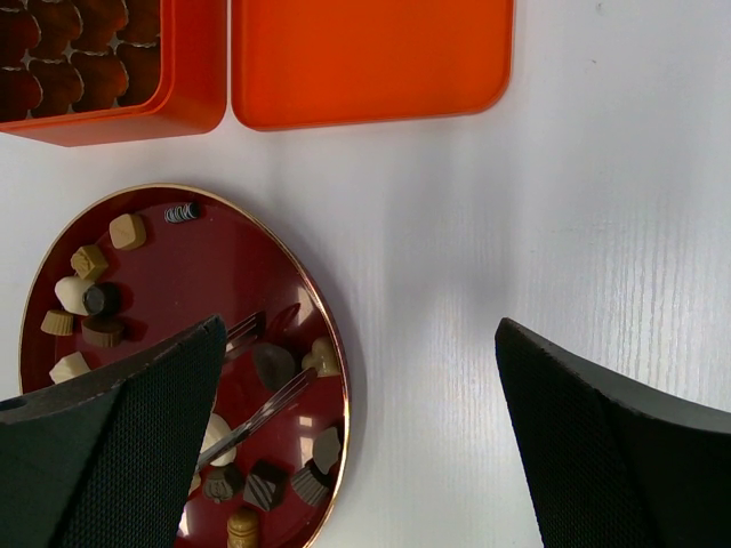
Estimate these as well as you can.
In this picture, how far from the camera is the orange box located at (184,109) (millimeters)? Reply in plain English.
The depth is 286mm.

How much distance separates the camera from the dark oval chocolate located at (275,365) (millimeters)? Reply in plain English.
The depth is 290mm.

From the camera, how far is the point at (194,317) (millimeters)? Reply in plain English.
Depth: 336mm.

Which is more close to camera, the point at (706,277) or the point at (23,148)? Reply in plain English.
The point at (706,277) is closer to the camera.

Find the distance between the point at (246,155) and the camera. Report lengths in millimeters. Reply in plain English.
About 318mm.

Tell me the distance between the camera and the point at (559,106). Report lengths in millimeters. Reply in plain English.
Estimated at 248mm.

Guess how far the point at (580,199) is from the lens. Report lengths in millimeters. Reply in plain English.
It's roughly 246mm from the lens.

